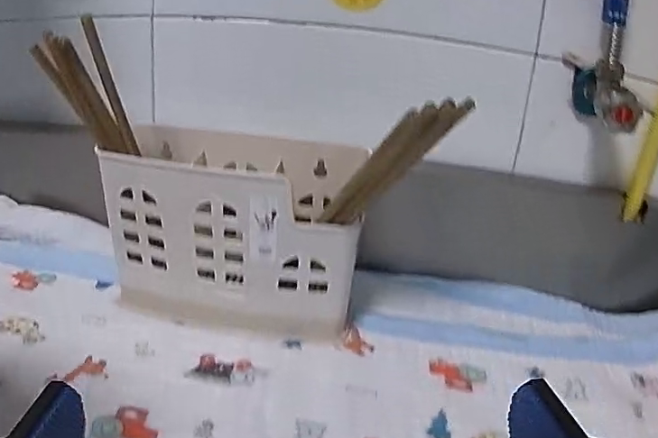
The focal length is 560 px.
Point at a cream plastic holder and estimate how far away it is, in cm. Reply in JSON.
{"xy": [221, 241], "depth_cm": 39.3}
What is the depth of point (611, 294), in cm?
48.1
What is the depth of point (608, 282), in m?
0.476
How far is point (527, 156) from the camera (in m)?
0.459
